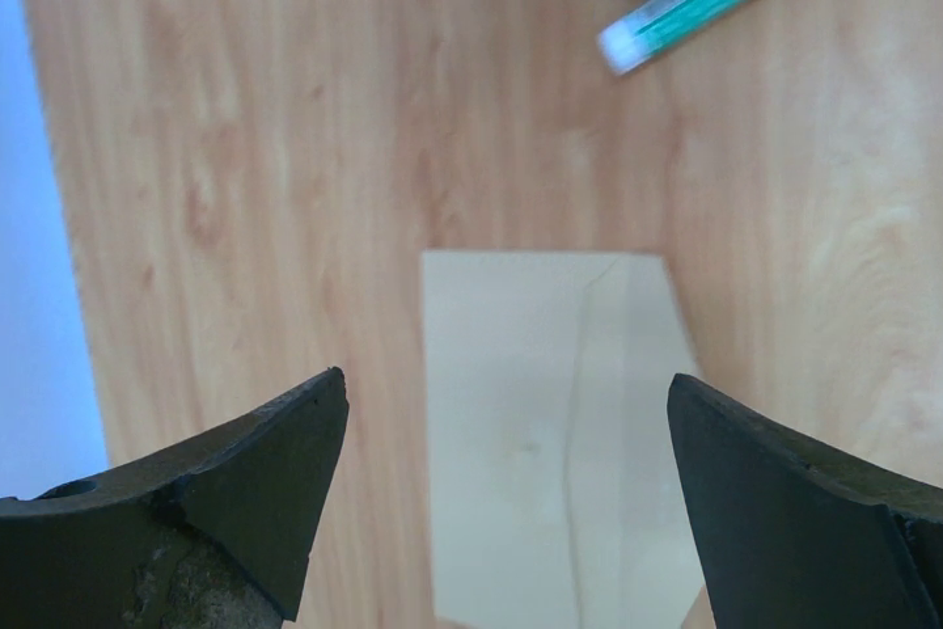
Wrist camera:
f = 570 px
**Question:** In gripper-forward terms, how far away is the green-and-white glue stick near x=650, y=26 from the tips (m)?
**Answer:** 0.151

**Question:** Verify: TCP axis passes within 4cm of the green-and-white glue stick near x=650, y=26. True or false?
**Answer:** False

